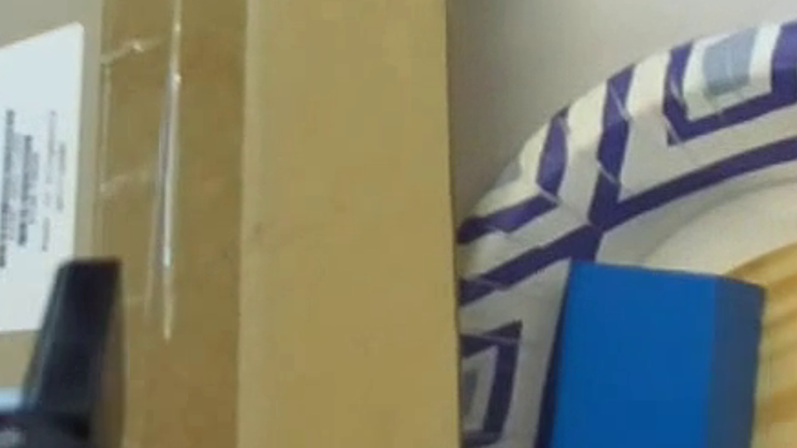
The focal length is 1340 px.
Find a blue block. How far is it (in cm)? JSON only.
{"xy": [660, 328], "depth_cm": 26.2}
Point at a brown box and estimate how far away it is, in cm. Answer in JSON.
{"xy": [205, 139], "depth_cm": 29.1}
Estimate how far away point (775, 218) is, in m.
0.276
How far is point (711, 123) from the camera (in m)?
0.268
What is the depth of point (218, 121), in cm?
29.0
